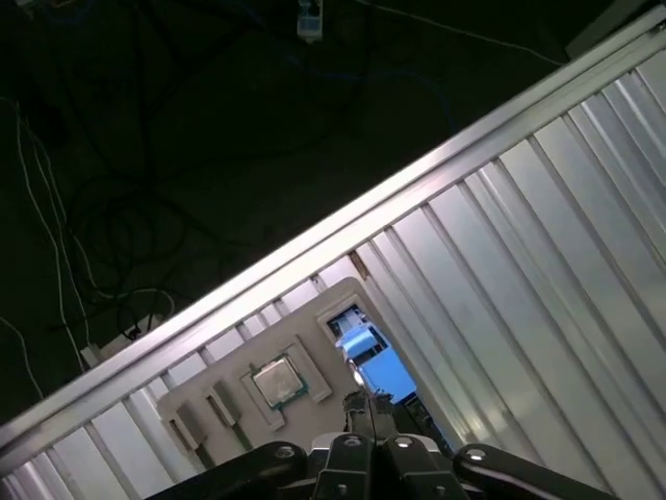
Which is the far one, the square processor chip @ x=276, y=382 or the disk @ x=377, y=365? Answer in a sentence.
Between the square processor chip @ x=276, y=382 and the disk @ x=377, y=365, the object deeper in the scene is the square processor chip.
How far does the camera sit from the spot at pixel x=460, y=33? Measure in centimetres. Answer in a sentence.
The distance from the camera to the spot at pixel x=460, y=33 is 123.4 centimetres.
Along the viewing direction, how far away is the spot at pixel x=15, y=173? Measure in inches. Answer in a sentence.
Looking through the camera, the spot at pixel x=15, y=173 is about 46.4 inches away.
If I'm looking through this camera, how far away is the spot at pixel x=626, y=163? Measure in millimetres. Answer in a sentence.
From the viewpoint of this photo, the spot at pixel x=626, y=163 is 384 millimetres away.
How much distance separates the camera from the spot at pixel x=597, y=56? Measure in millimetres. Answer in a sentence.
The spot at pixel x=597, y=56 sits 385 millimetres from the camera.
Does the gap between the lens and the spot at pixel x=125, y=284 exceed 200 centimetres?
No.
